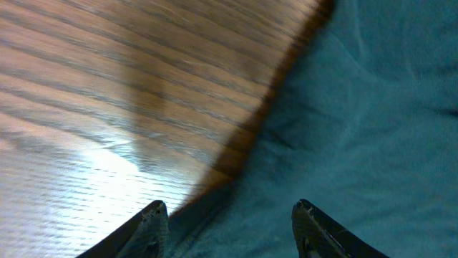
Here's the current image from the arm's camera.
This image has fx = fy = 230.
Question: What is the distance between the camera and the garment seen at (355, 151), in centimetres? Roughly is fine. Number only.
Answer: 18

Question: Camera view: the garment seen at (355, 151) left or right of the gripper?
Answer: right

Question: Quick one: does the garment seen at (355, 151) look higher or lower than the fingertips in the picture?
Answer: higher

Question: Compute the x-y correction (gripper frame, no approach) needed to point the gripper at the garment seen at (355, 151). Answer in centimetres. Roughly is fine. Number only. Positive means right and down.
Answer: [10, 2]

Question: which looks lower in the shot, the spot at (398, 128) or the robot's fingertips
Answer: the robot's fingertips

